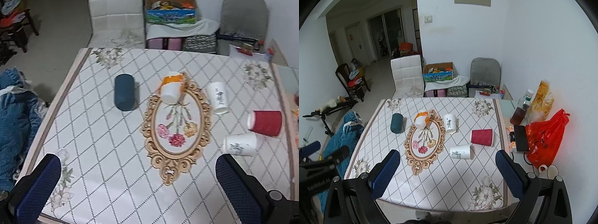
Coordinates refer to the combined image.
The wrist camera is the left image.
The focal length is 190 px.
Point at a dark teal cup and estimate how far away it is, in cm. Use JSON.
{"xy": [126, 92], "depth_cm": 60.4}
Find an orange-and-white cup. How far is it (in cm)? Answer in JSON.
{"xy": [171, 87], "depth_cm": 60.0}
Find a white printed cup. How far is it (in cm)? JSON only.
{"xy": [240, 144], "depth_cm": 46.8}
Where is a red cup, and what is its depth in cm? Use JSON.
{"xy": [265, 122], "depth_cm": 49.2}
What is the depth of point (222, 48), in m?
1.283
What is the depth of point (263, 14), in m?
1.110
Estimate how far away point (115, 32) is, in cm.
143.1
